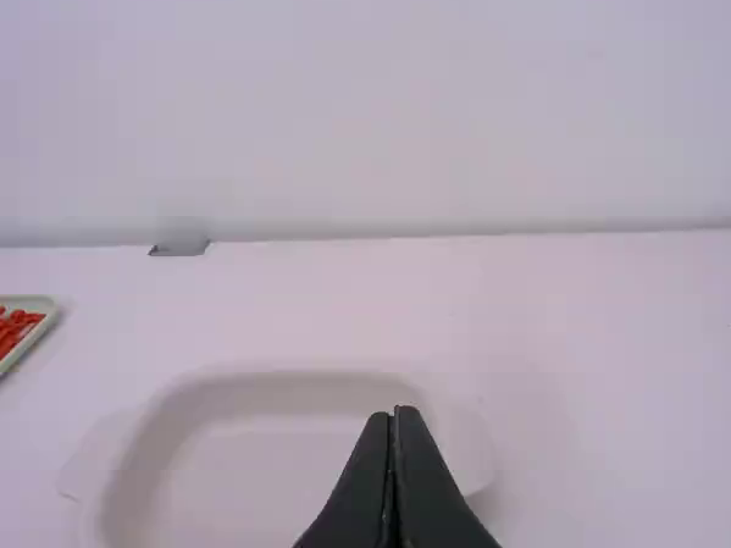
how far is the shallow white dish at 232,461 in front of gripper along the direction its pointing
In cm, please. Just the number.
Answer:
15.2
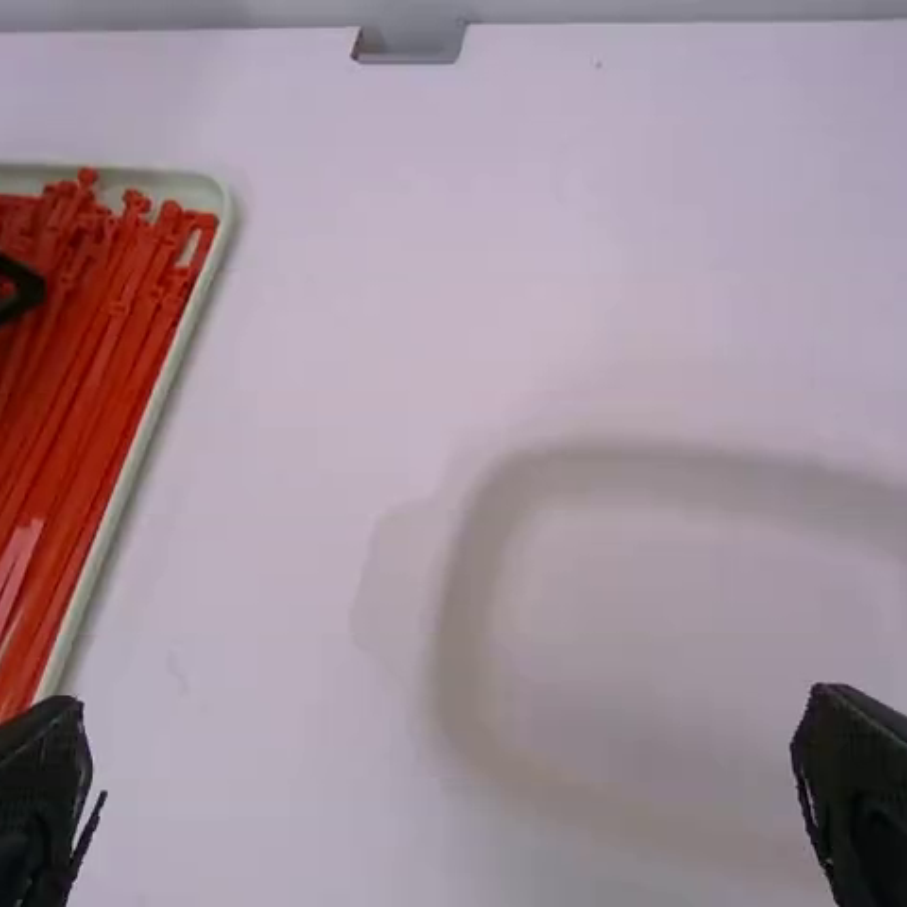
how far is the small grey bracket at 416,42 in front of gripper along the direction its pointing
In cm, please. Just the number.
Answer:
42.2
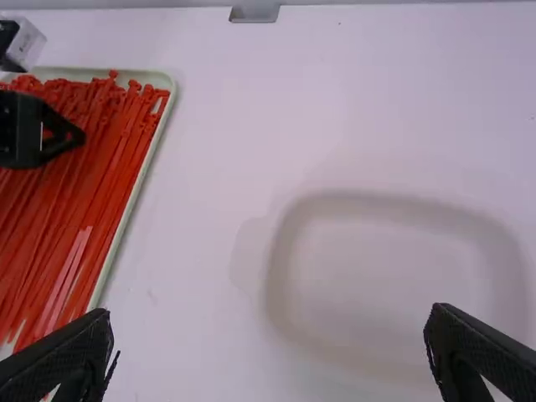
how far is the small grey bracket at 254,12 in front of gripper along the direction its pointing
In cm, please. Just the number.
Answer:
42.4
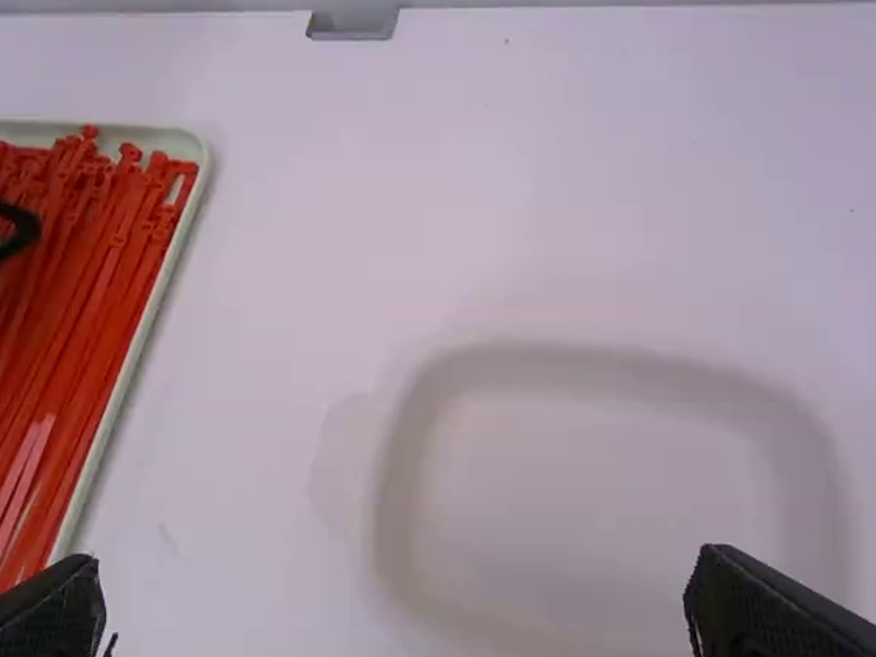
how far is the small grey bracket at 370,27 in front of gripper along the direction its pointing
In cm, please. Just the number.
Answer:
42.3
